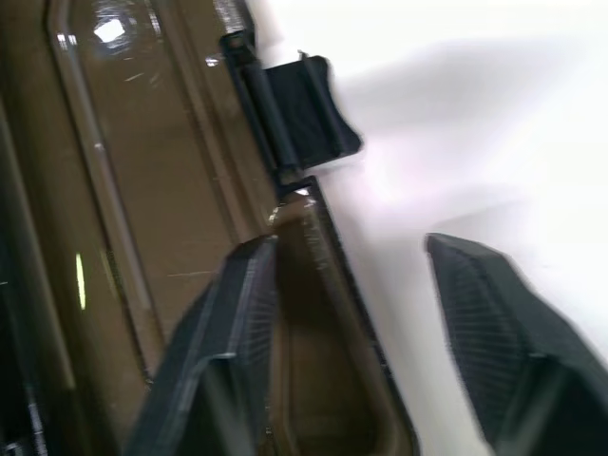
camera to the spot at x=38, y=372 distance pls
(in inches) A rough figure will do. 4 inches
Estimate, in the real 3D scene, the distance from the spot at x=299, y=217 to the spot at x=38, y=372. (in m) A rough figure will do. 0.08 meters
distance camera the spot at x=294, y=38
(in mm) 116 millimeters
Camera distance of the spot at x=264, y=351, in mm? 78 millimeters
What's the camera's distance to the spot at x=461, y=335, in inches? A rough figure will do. 3 inches
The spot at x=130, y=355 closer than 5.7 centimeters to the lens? No
